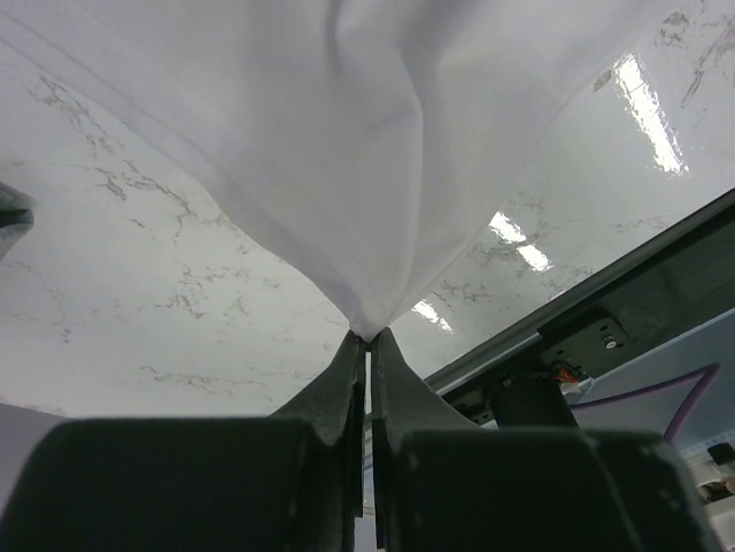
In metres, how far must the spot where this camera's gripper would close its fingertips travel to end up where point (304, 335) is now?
0.181

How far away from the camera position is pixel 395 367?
106mm

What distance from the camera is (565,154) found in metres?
0.247

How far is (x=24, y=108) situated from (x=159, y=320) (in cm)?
14.1

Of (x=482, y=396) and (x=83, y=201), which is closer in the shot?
(x=83, y=201)

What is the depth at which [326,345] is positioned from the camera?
13.16 inches

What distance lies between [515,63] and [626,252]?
179 millimetres

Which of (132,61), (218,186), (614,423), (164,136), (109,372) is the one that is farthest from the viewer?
(614,423)

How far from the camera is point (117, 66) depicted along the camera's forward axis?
0.584 ft

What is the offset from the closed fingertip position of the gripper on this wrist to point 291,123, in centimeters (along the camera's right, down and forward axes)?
(-3.6, -8.9, 5.5)

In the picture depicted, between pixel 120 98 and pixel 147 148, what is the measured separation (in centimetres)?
2.4

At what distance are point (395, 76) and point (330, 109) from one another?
0.106ft

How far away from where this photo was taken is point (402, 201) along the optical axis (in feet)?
0.775

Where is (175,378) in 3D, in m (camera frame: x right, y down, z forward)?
(-0.148, 0.075, 0.334)

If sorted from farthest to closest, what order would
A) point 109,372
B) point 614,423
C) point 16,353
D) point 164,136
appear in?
point 614,423 → point 109,372 → point 16,353 → point 164,136

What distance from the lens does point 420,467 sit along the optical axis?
0.033m

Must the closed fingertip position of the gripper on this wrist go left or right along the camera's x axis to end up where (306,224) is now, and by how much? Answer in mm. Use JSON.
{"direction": "left", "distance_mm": 35}

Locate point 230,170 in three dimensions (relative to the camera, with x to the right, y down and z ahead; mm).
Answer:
(-70, -52, 218)

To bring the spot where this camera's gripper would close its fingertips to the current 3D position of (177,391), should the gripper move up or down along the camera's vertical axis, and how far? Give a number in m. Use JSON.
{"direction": "down", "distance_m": 0.069}

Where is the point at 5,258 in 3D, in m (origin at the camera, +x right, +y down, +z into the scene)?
(-0.194, -0.010, 0.234)

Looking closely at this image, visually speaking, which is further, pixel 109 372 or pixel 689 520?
pixel 109 372

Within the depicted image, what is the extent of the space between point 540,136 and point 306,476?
0.764 ft

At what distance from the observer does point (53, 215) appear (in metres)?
0.222

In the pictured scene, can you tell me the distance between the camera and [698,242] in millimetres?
318

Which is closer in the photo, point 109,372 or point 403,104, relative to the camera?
point 403,104

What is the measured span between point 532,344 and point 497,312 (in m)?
0.062

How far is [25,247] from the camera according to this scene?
23.2cm
